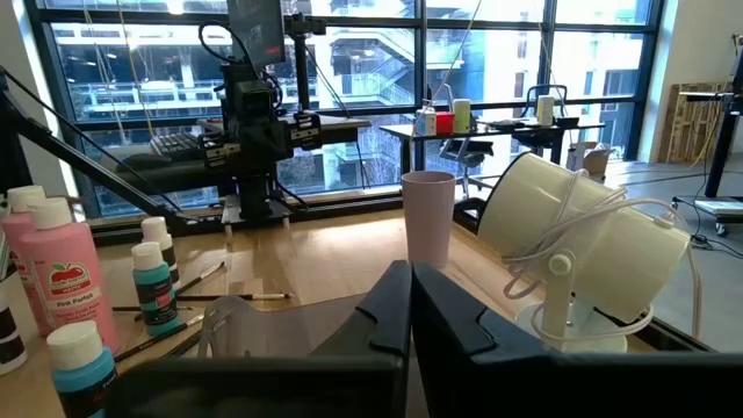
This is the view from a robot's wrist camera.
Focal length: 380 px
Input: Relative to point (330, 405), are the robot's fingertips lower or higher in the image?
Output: higher
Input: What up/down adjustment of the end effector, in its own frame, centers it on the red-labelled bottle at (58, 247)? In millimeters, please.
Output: down 91 millimetres
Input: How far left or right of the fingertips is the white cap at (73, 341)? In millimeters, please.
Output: left 214 millimetres
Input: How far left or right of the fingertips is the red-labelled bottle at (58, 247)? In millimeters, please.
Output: left 295 millimetres
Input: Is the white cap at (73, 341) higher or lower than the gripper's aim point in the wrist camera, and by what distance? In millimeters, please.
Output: down 113 millimetres
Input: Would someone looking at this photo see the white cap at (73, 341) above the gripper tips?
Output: no
